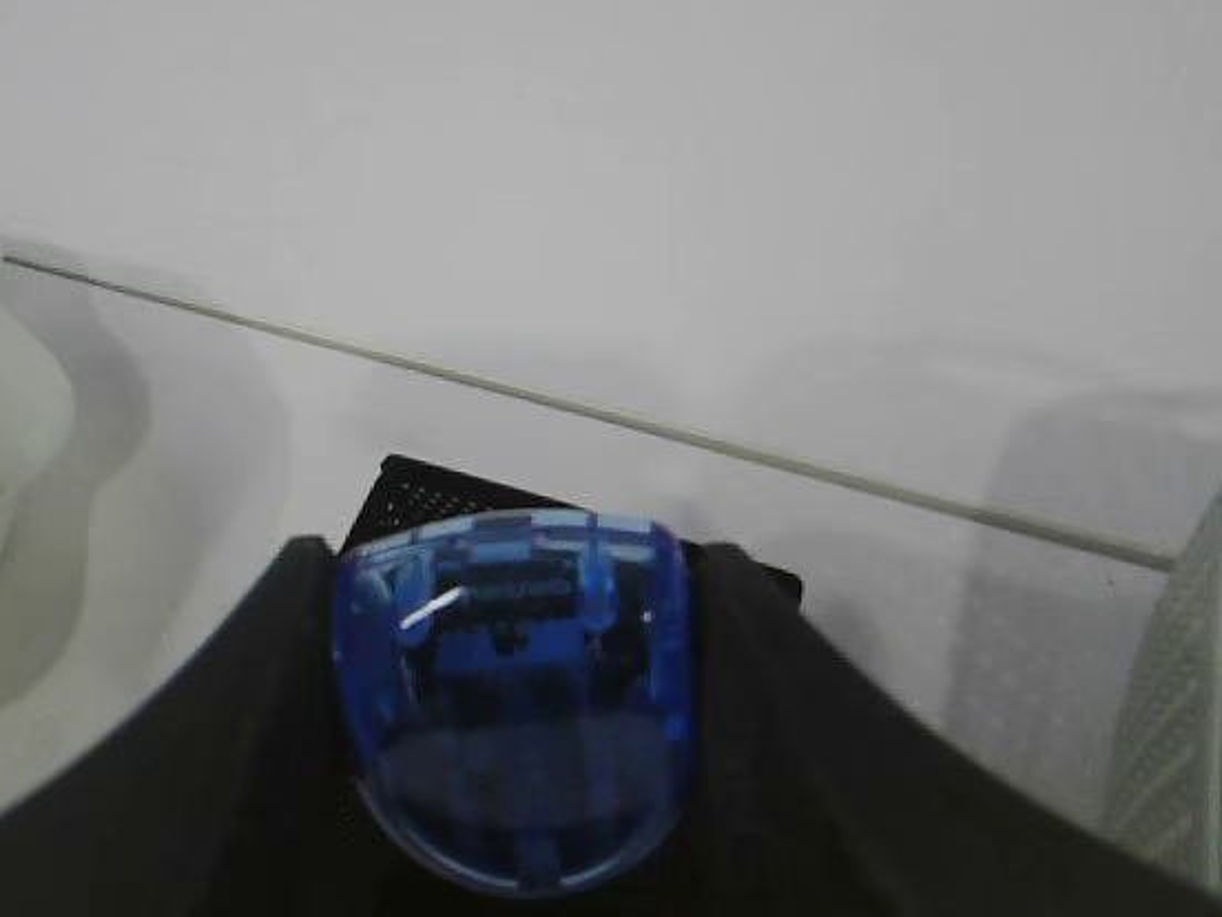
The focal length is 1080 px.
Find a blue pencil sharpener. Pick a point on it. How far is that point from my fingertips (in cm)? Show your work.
Where the fingertips would meet: pixel (507, 571), depth ≈ 12.1 cm
Blue pencil sharpener: pixel (510, 645), depth ≈ 10.6 cm
Forward = object depth − fingertip depth = 10.6 − 12.1 = -1.5 cm
Right of the fingertips ≈ 0.0 cm
Down from the fingertips ≈ 0.4 cm
Distance = √(forward² + right² + down²) = √((-1.5)² + 0.0² + 0.4²) = 1.6 cm
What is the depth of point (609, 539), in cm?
10.8
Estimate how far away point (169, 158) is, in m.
0.405
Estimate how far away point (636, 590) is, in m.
0.106
